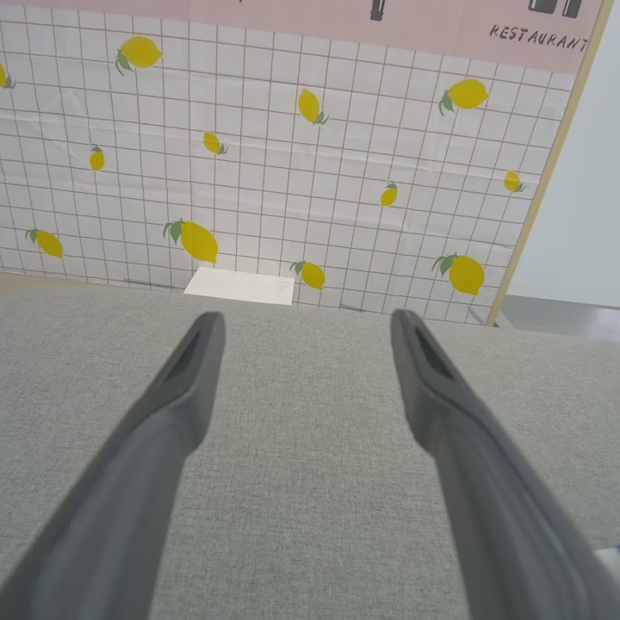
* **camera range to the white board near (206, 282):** 90.3 centimeters
